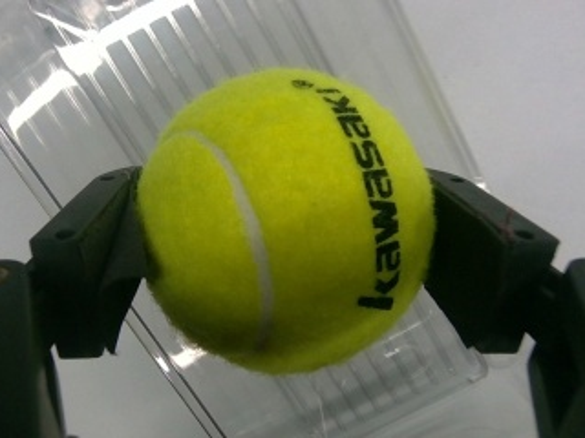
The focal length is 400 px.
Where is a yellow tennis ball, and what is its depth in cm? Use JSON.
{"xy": [286, 219], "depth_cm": 5.7}
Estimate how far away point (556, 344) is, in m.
0.066
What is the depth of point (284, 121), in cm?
6.2
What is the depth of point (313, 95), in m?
0.066
